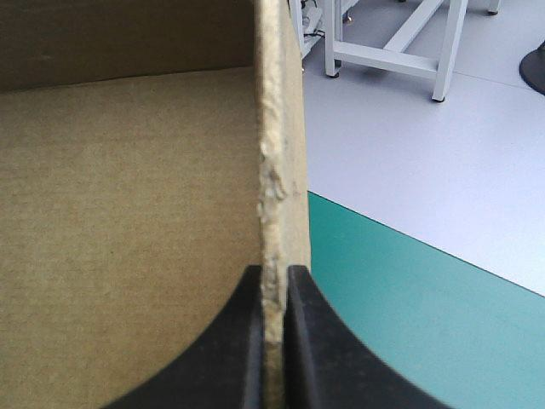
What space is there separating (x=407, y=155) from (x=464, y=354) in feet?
5.05

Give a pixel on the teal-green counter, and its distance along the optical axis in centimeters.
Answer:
(409, 282), 52.8 centimeters

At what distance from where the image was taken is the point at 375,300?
20.38 inches

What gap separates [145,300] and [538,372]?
43.4 centimetres

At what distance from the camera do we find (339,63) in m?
2.47

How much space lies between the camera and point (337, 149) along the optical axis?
2.01 meters

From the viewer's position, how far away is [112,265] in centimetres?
21.3

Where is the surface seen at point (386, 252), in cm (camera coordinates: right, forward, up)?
(15.2, 56.0, -9.0)

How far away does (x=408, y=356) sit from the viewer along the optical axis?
47.0 centimetres

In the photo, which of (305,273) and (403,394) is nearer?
(403,394)

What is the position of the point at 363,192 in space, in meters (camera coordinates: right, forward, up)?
(0.392, 1.803, -0.035)

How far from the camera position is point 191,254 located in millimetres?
206

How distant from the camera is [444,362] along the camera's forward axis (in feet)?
1.51

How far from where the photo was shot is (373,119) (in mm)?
2120

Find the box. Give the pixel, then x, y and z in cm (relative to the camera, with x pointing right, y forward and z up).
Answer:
(129,214), at (-7.2, 21.3, -1.5)

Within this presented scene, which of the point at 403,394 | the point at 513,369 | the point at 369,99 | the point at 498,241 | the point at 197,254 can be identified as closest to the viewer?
the point at 403,394

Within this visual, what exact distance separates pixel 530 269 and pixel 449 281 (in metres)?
1.16

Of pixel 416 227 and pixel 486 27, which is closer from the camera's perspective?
pixel 416 227

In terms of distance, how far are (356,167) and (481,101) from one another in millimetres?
757
